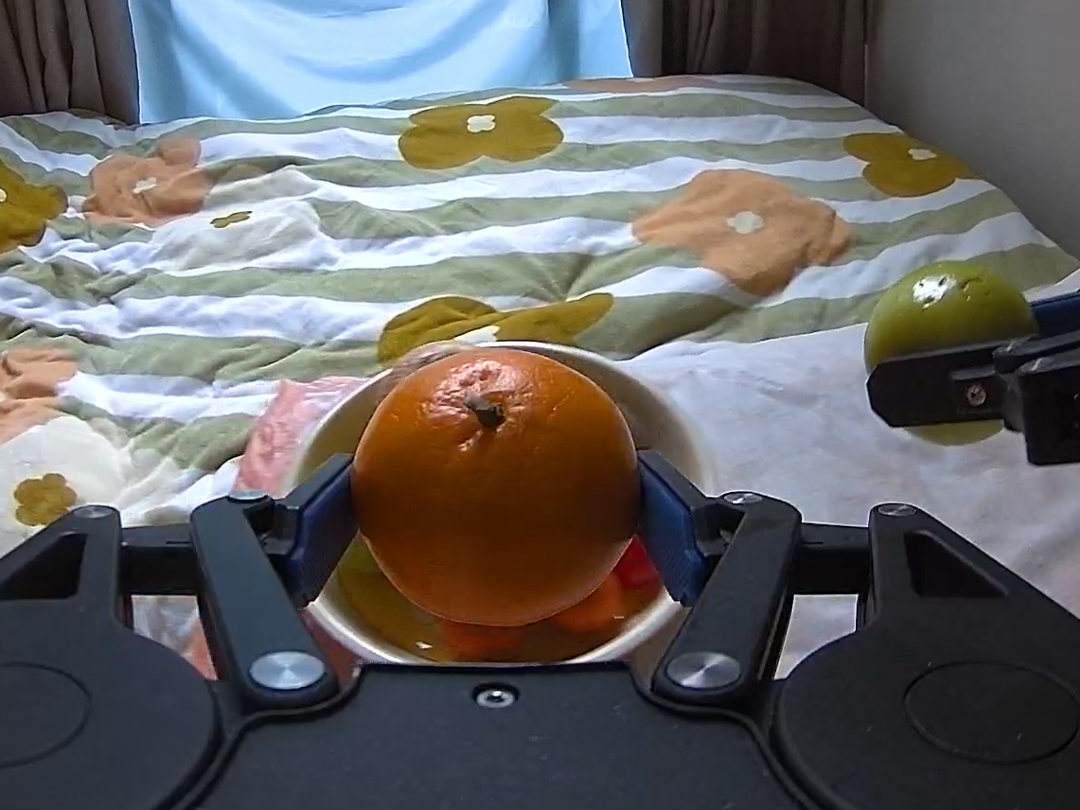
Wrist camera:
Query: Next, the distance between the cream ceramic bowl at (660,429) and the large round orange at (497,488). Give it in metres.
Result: 0.236m
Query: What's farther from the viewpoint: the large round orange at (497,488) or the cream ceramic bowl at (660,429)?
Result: the cream ceramic bowl
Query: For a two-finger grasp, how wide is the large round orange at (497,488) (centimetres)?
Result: 5.3cm
